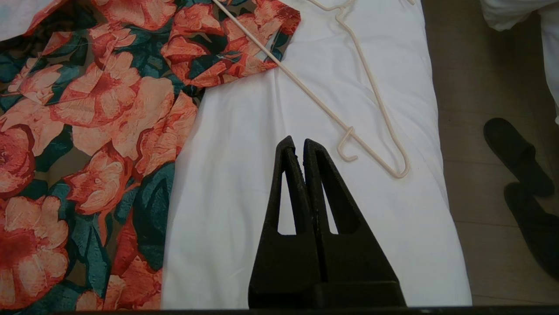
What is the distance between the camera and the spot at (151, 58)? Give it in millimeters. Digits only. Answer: 322
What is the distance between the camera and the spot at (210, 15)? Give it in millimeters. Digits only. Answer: 352
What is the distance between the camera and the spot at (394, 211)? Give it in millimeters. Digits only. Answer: 256
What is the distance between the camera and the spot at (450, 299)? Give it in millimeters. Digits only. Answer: 228
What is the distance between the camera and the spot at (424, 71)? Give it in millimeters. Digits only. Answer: 328
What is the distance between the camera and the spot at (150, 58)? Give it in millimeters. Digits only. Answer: 322
